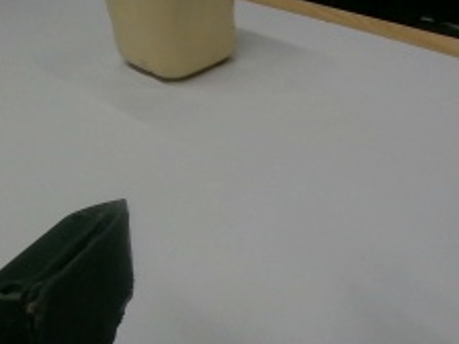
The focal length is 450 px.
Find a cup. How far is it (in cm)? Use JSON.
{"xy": [169, 13], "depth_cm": 32.0}
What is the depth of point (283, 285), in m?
0.21
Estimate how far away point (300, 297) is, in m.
0.20
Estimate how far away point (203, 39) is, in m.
0.35
